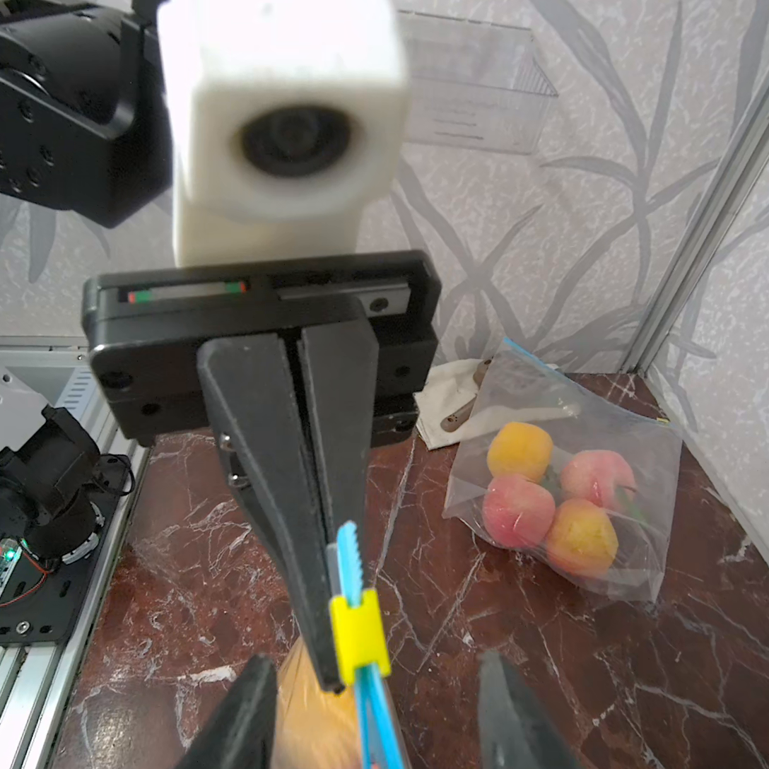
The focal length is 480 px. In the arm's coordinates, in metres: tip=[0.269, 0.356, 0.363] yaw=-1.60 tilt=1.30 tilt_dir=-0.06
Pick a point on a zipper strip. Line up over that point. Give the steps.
Zipper strip: at (348, 555)
Going straight down, the gripper lands at: (375, 678)
Error right in the image ≈ -0.007 m
Error up in the image ≈ 0.022 m
Image right, in the arm's axes = (cos(yaw), sin(yaw)) = (cos(-1.60), sin(-1.60)) = (-0.029, -1.000)
Image up, in the arm's axes = (-sin(yaw), cos(yaw)) = (1.000, -0.029)
Move = error right × image right + error up × image up = -0.007 × (-0.029, -1.000) + 0.022 × (1.000, -0.029) = (0.022, 0.006) m
New position = tip + move = (0.269, 0.356) + (0.022, 0.006) = (0.291, 0.362) m
Length of the move = √(0.022² + 0.006²) = 0.023 m
Lined up before the move (within 0.02 m)? 0.023 ≥ 0.02, so no
